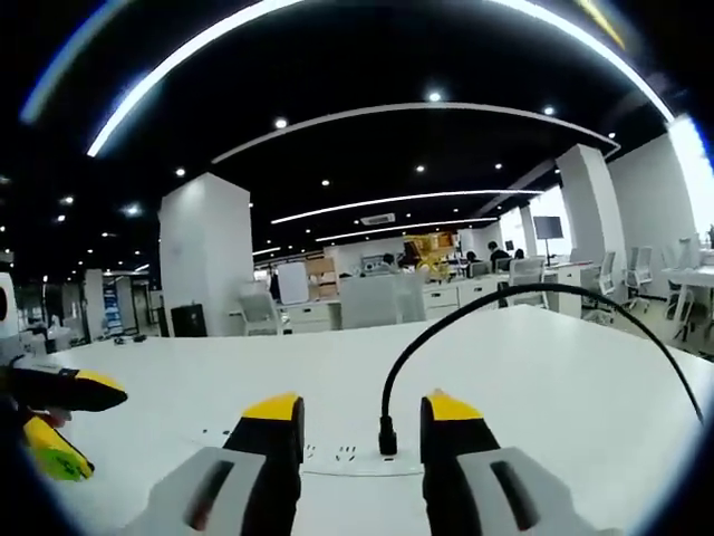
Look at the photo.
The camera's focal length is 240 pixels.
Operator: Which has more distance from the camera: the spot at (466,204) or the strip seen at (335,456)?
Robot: the spot at (466,204)
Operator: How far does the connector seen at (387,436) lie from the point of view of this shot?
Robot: 0.18 metres
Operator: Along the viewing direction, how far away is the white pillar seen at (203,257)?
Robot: 2.28 metres
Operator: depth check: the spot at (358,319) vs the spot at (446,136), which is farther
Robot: the spot at (446,136)
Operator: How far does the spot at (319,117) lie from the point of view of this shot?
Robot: 2.08 metres
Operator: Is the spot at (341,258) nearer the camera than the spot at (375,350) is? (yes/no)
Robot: no
